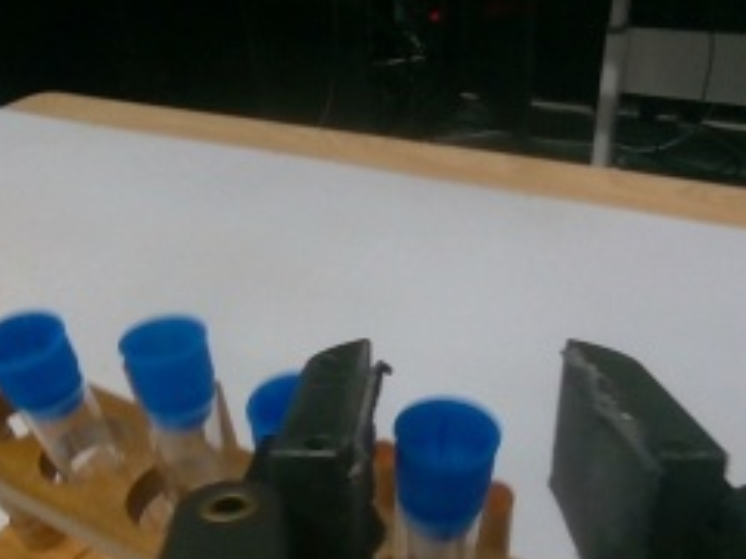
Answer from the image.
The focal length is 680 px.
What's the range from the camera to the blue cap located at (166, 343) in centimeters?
12.8 cm
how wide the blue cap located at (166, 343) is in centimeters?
1.5 cm
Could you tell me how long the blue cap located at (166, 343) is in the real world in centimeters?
2.2 cm
